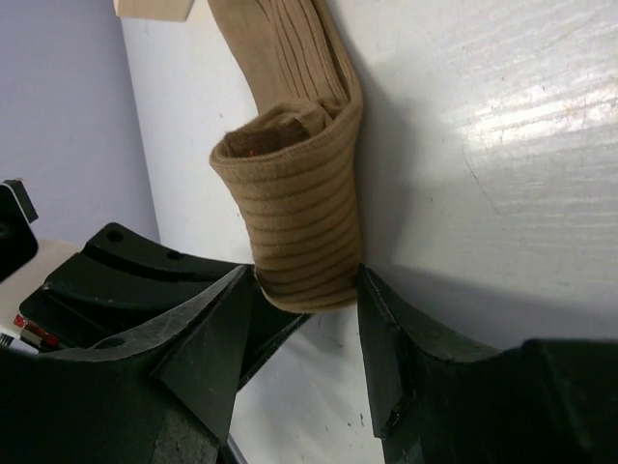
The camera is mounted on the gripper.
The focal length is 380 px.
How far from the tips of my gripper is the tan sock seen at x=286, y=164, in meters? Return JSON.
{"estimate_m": 0.048}
